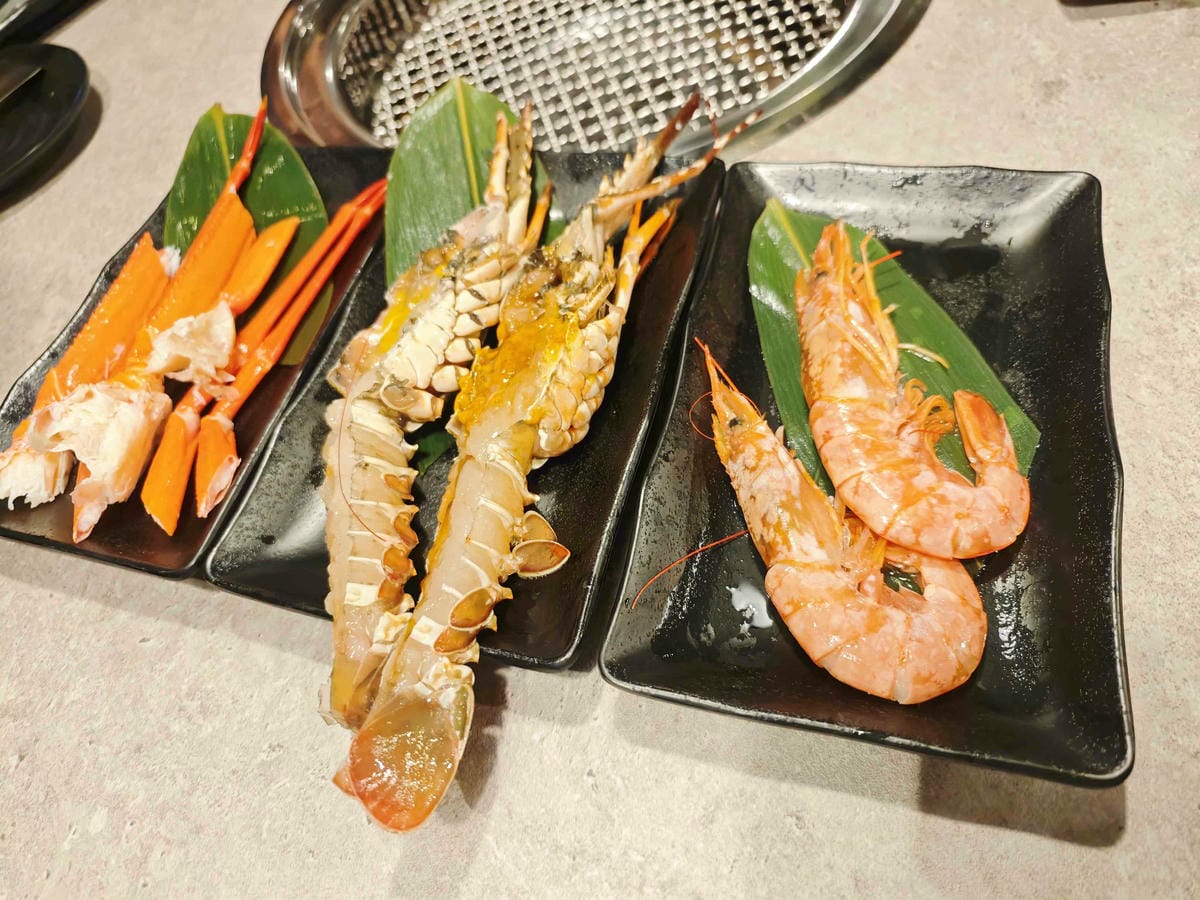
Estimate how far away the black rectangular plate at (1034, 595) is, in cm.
27.1
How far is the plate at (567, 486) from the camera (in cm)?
30.9
